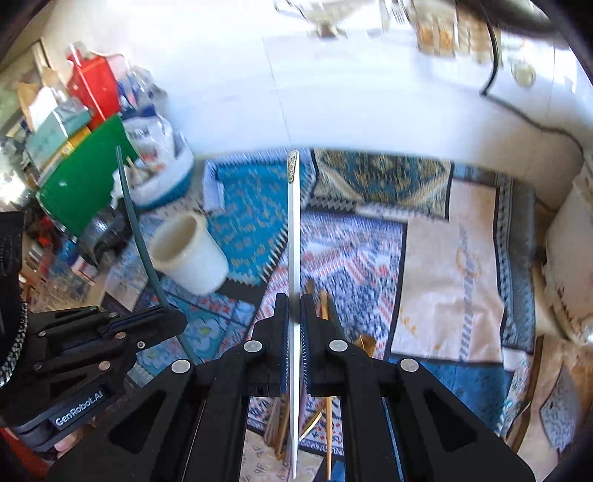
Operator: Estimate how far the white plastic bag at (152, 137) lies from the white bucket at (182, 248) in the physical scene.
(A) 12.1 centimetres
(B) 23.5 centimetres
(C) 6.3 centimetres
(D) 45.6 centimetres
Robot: B
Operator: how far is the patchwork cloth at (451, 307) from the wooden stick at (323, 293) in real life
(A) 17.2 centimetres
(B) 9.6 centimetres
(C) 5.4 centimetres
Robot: A
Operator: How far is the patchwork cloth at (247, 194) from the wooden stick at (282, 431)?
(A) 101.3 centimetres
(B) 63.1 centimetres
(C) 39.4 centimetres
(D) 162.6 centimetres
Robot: C
